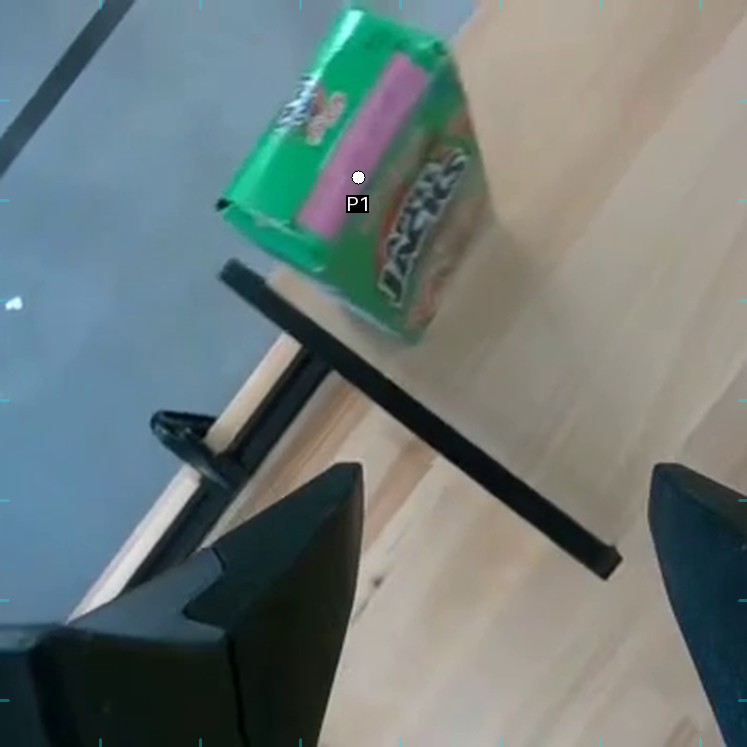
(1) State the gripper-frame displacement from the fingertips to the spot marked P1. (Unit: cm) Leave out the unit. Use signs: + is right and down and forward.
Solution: -3.7, -4.4, +9.7
